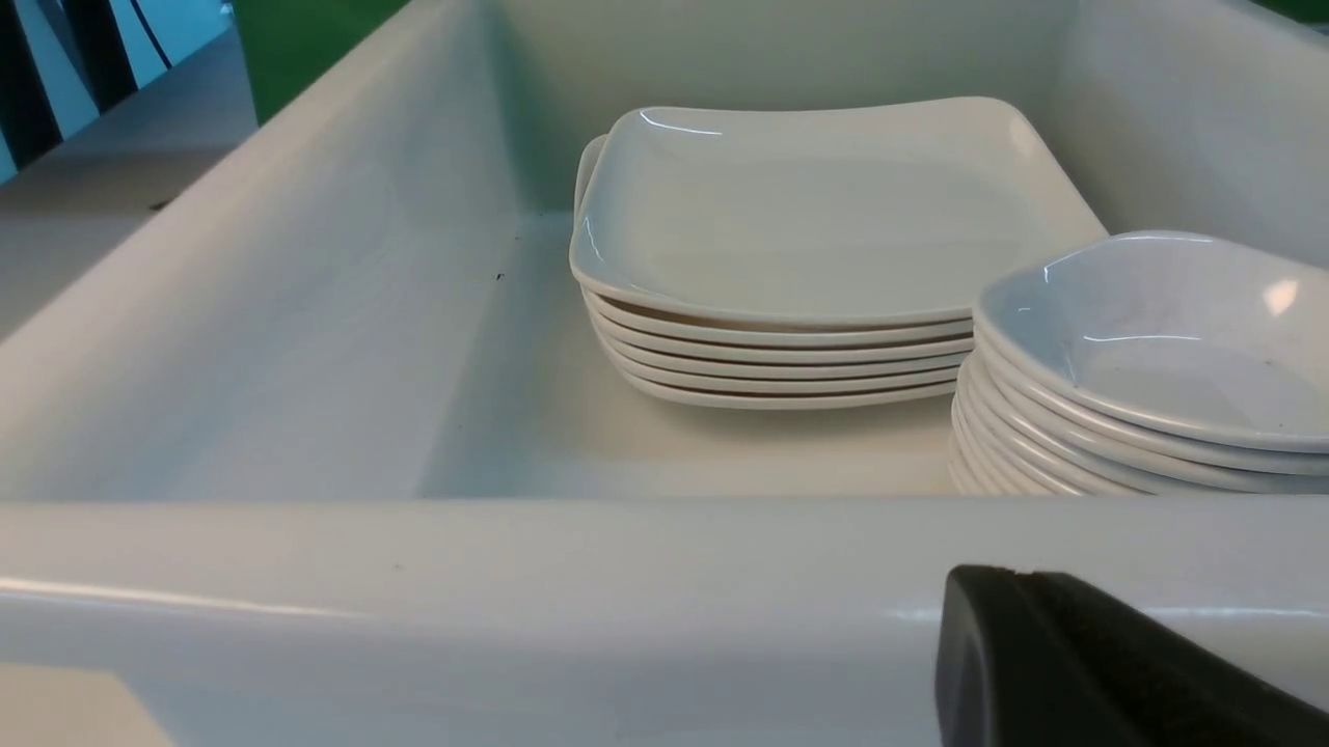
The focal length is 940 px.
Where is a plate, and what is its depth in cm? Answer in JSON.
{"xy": [823, 219], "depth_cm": 48.0}
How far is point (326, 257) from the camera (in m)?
0.330
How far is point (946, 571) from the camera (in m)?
0.136
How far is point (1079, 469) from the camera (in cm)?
26.8
